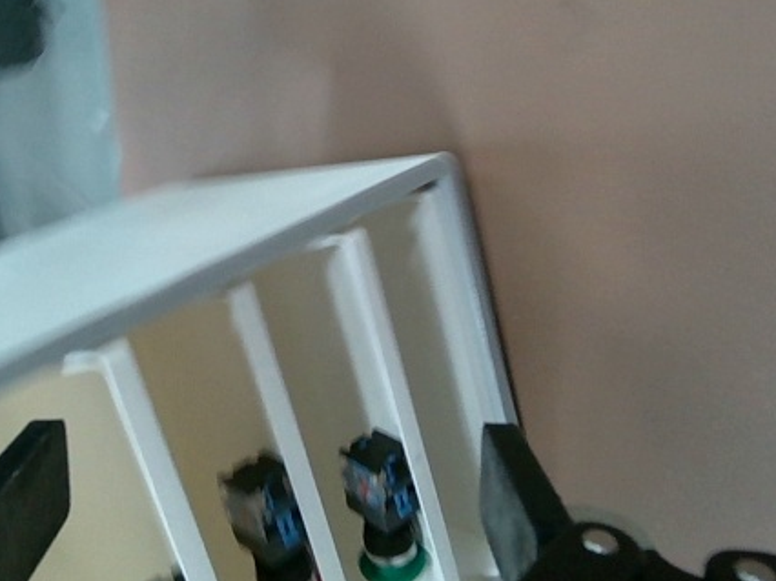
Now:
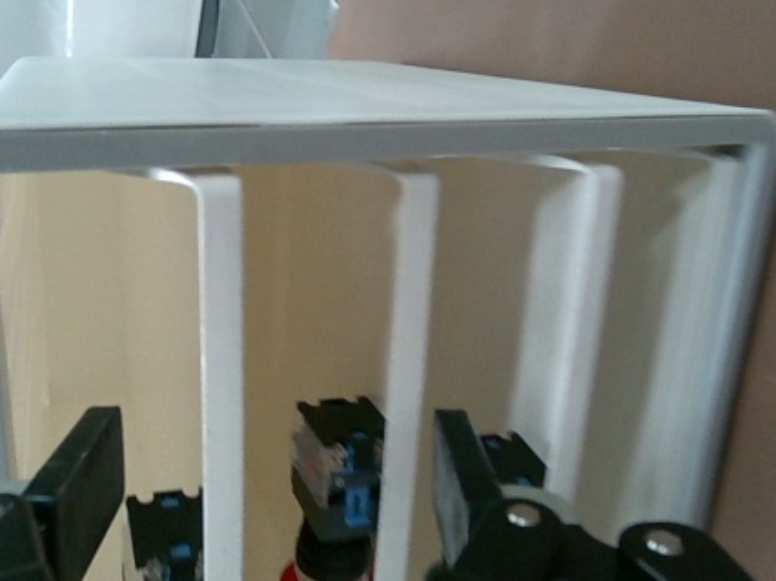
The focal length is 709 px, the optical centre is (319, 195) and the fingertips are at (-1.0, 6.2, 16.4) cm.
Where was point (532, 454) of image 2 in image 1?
[390, 436]
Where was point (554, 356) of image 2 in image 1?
[375, 364]
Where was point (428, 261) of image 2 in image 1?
[268, 339]
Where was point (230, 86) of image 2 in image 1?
[81, 267]
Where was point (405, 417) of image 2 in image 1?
[295, 450]
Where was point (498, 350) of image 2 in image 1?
[341, 376]
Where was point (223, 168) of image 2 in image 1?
[112, 336]
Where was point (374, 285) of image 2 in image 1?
[238, 369]
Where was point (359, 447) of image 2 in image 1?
[272, 483]
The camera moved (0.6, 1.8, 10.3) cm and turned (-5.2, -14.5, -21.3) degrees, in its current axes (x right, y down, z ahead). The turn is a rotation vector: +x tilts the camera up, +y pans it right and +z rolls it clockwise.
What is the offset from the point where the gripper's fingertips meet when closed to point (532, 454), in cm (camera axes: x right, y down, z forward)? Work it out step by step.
Match in image 1: (390, 436)
Lens distortion: small
With the camera's turn undone = (390, 436) rotated by (5.2, 14.5, 21.3) degrees = (486, 418)
Parallax in x = 486 - 532 = -46 px
Pixels from centre = 486 - 319 = 167 px
Depth = (focal length * move right - pixels from centre * move ahead) / parallax = (709 * 0.6 - 167 * 10.3) / (-46) = (425.4 - 1720.1) / (-46) = -1294.7 / (-46) = 28.1 cm
Right of the camera = (x - centre x) * depth / focal length = (532 - 319) * 28.1 / 709 = 8.4 cm
Down from the camera = (y - centre y) * depth / focal length = (454 - 195) * 28.1 / 709 = 10.3 cm
From the fingertips = (right, down, depth) - fingertips = (8.4, 10.3, 28.1) - (-1.0, 6.2, 16.4) = (9.4, 4.1, 11.7) cm
If I closed now, would that point be between the fingertips? no
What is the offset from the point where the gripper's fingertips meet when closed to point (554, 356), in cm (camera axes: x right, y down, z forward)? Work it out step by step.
Match in image 1: (375, 364)
Lens distortion: small
With the camera's turn undone = (375, 364) rotated by (5.2, 14.5, 21.3) degrees = (500, 346)
Parallax in x = 500 - 554 = -54 px
Pixels from centre = 500 - 319 = 181 px
Depth = (focal length * move right - pixels from centre * move ahead) / parallax = (709 * 0.6 - 181 * 10.3) / (-54) = (425.4 - 1864.3) / (-54) = -1438.9 / (-54) = 26.6 cm
Right of the camera = (x - centre x) * depth / focal length = (554 - 319) * 26.6 / 709 = 8.8 cm
Down from the camera = (y - centre y) * depth / focal length = (356 - 195) * 26.6 / 709 = 6.0 cm
From the fingertips = (right, down, depth) - fingertips = (8.8, 6.0, 26.6) - (-1.0, 6.2, 16.4) = (9.8, -0.2, 10.2) cm
If I closed now, would that point be between the fingertips? no
